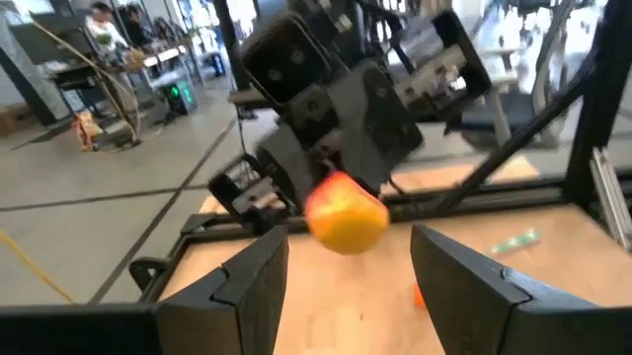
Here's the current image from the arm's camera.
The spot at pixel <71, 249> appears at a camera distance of 2.27 m.
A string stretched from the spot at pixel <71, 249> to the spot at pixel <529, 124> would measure 2.81 m.
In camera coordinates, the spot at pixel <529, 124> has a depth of 0.49 m.
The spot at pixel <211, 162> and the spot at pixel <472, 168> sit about 2.85 m from each other.
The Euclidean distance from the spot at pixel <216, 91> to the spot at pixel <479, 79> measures 5.89 m.
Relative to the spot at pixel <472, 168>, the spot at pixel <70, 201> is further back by 2.25 m.
